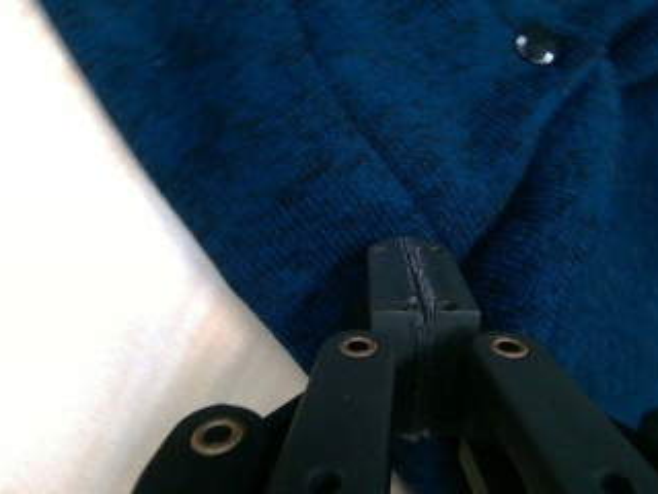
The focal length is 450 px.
**Question:** In three-dimensional space, how far apart are the garment @ (597, 206) and the metal snap button @ (539, 44)?
**Answer:** 0.057 metres.

**Question:** In three-dimensional space, how far apart are the surface at (13, 23) and the surface at (332, 178)?
**Answer:** 0.112 metres.

**Question:** In three-dimensional space, how far apart are the surface at (251, 394) and the surface at (453, 464)?
**Answer:** 0.056 metres.

**Question:** In three-dimensional space, how far apart are the surface at (334, 229) and the surface at (309, 260)?
**Answer:** 0.009 metres.

**Question:** Find the distance between the garment @ (597, 206) and the camera.
**Answer:** 0.111 metres.

**Question:** Given 0.3 metres, is the metal snap button @ (539, 44) nearer the camera than that?
**Answer:** Yes.

